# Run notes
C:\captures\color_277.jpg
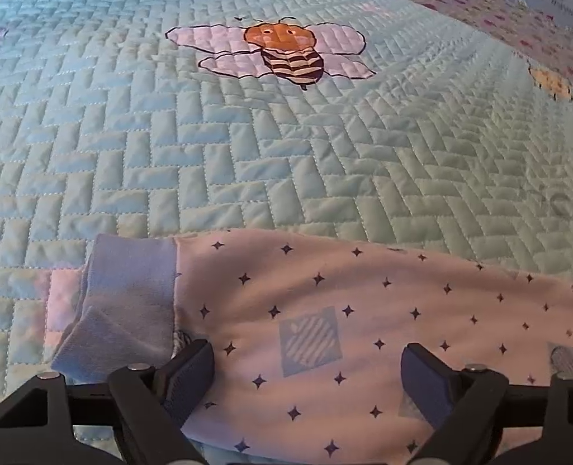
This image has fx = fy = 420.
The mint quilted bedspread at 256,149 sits 23.3 centimeters from the camera.
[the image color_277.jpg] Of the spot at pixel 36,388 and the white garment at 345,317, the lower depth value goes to the spot at pixel 36,388.
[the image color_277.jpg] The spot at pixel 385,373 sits 15.4 centimeters from the camera.
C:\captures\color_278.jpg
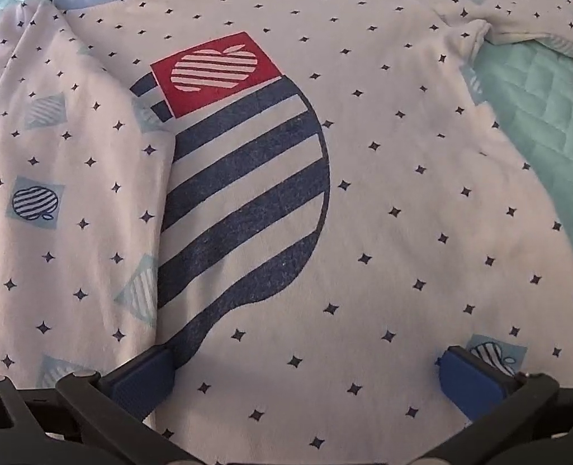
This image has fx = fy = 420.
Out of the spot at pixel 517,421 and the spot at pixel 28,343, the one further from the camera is the spot at pixel 28,343.
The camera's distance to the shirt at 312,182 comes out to 16.7 centimeters.
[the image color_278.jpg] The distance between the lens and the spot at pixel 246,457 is 12.2 centimeters.
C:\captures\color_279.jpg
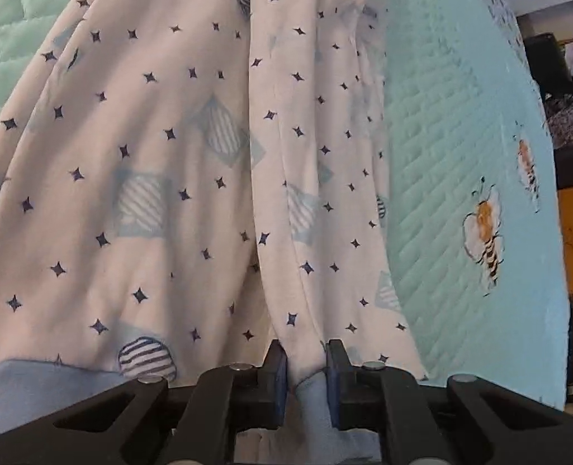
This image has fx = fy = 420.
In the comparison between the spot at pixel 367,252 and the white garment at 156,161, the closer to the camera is the white garment at 156,161.
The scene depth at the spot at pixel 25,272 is 10.8 centimeters.
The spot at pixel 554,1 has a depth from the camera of 189.8 centimeters.
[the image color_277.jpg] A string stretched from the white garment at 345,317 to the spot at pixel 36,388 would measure 12.1 centimeters.
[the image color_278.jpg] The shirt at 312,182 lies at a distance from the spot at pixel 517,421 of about 12.0 centimeters.
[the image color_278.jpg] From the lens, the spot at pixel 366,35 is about 21.0 centimeters away.
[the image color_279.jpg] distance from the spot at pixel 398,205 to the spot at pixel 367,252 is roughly 9.0 centimeters
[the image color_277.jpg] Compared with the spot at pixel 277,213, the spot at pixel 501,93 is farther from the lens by 17.7 centimeters.
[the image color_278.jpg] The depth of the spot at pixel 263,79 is 19.3 centimeters.
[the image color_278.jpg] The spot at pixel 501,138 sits 17.7 centimeters from the camera.
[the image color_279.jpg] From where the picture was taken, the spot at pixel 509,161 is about 55.1 centimeters away.
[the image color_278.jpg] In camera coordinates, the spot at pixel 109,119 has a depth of 17.8 centimeters.
